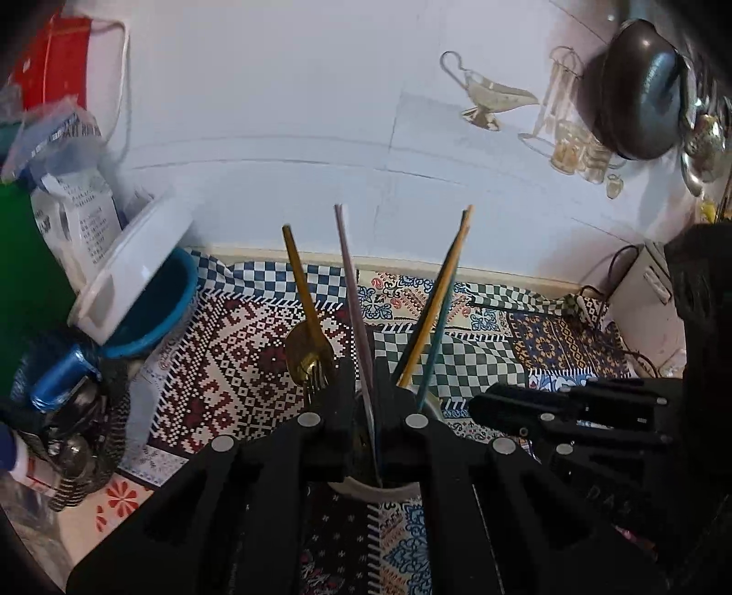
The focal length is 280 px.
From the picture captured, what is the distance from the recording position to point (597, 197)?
31.6 cm

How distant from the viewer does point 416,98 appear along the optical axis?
0.790 feet

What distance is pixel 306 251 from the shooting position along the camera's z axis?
374 millimetres

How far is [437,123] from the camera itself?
0.261 m

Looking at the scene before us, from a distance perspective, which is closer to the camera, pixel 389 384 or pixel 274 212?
pixel 389 384

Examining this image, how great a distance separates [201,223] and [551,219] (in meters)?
0.506

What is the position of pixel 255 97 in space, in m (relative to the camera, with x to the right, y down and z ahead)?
(-0.118, -0.208, 0.226)

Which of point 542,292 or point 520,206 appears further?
point 542,292

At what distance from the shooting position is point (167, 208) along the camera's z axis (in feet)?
0.650

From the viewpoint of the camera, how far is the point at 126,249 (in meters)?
0.161

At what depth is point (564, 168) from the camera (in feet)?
0.950

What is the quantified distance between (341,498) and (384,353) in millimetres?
171

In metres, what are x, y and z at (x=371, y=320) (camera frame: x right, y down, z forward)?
(0.006, 0.032, 0.361)

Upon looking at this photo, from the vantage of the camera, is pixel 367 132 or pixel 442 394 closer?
pixel 367 132

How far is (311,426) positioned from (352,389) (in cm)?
2.3

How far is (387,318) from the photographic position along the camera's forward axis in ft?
1.185

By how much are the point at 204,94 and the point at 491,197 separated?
1.221 ft

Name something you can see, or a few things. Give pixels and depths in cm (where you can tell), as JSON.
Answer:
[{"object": "blue bowl", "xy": [156, 316], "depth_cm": 28.0}, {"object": "dark pan", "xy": [641, 87]}, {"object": "white lid", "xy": [133, 270], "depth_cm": 16.8}, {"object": "gravy boat", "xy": [494, 96], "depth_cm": 23.3}]
